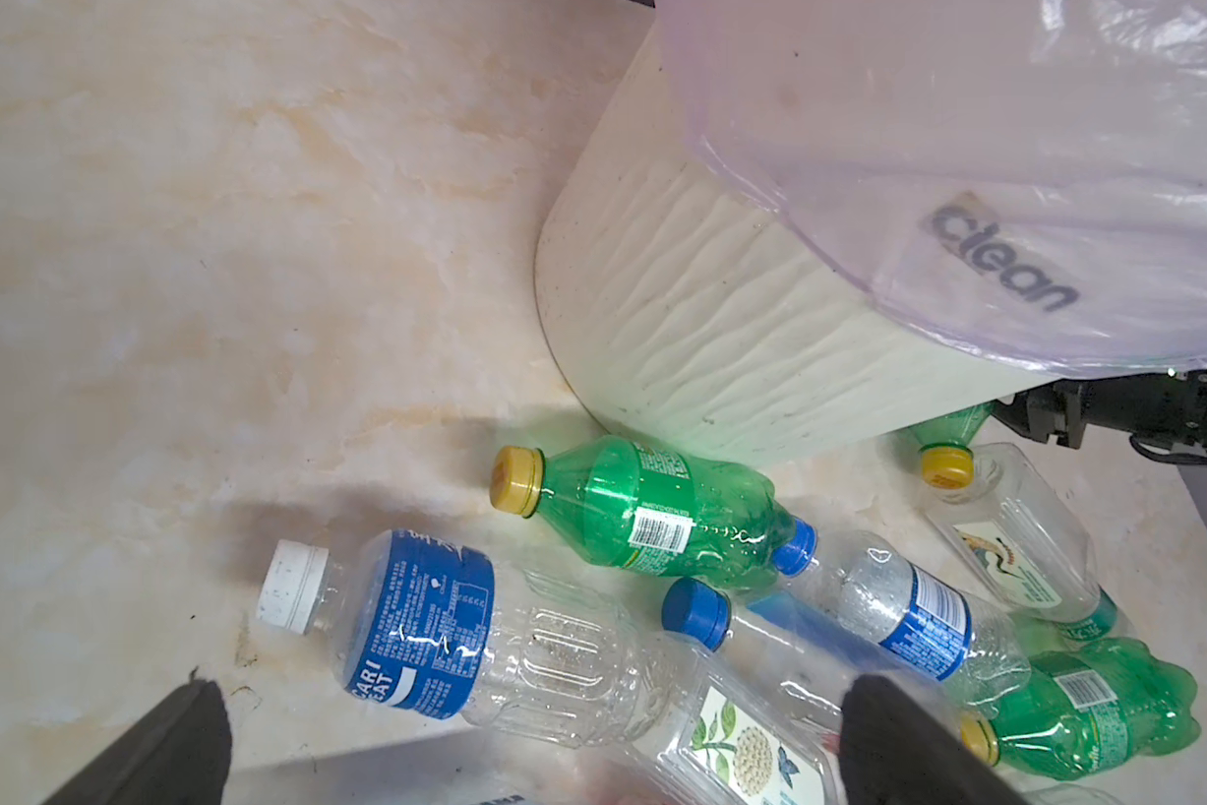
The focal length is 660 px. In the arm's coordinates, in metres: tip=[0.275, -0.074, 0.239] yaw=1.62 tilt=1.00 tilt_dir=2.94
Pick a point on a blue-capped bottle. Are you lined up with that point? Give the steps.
Blue-capped bottle: at (855, 580)
Where the gripper would land if it went straight down: (332, 724)
Gap right in the picture ≈ 0.271 m
Gap up in the picture ≈ 0.063 m
Picture right, in the arm's axes = (cos(yaw), sin(yaw)) = (cos(1.62), sin(1.62)) = (-0.049, 0.999)
Picture up, in the arm's axes = (-sin(yaw), cos(yaw)) = (-0.999, -0.049)
Move = gap right · picture right + gap up · picture up = 0.271 · (-0.049, 0.999) + 0.063 · (-0.999, -0.049) = (-0.076, 0.268) m
New position = tip + move = (0.275, -0.074) + (-0.076, 0.268) = (0.199, 0.194) m
Distance to move = √((-0.076)² + 0.268²) = 0.279 m
Lined up (within 0.02 m)? 0.279 ≥ 0.02, so no
